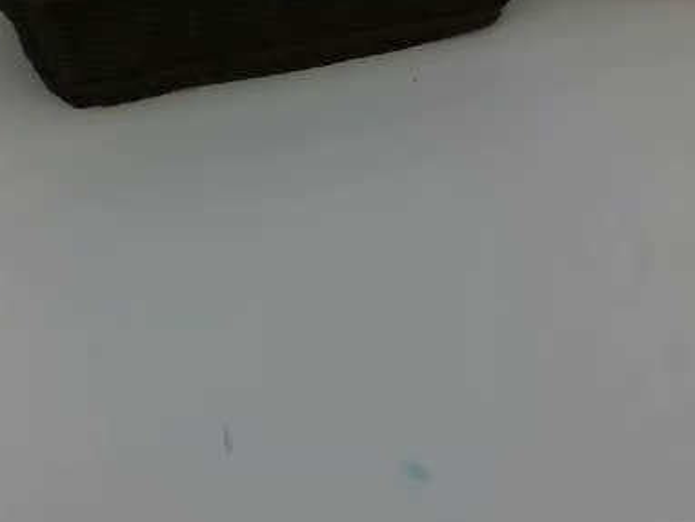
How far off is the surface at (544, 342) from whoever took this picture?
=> 45.2 centimetres
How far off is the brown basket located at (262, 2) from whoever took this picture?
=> 49.1 centimetres
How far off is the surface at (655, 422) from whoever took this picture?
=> 43.1 centimetres
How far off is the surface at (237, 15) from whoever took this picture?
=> 49.3 centimetres
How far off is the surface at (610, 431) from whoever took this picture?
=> 42.7 centimetres
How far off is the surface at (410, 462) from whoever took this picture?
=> 41.2 centimetres
